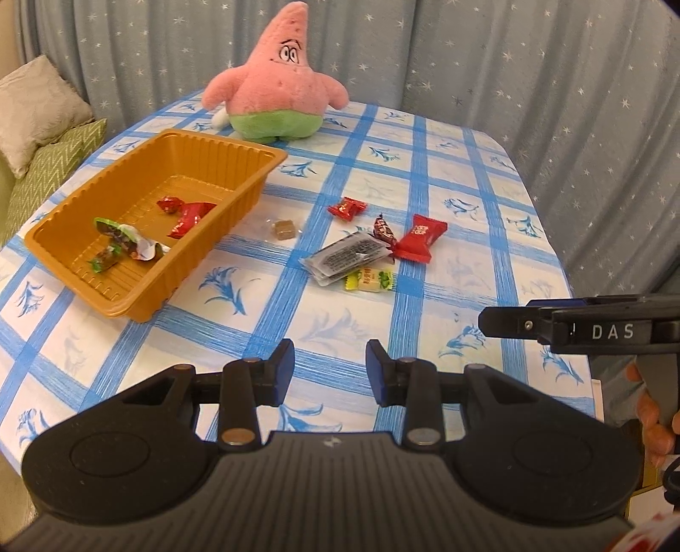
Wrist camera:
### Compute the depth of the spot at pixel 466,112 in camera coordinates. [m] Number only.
0.691

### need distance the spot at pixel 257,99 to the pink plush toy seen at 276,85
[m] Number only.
0.036

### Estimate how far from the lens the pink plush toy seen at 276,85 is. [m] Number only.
0.406

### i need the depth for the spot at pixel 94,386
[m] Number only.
0.205

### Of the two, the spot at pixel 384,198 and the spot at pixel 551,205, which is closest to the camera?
spot at pixel 384,198

